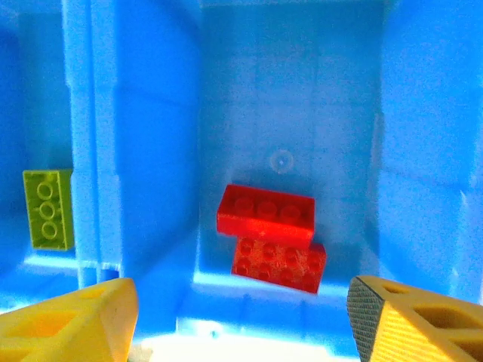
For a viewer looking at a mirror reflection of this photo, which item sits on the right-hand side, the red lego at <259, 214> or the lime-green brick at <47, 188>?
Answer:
the lime-green brick
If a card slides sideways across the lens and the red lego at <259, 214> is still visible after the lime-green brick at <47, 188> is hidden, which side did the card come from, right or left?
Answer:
left
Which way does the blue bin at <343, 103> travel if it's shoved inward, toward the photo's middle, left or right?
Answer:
left
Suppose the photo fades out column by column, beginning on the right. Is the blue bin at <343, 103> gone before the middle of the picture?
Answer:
yes
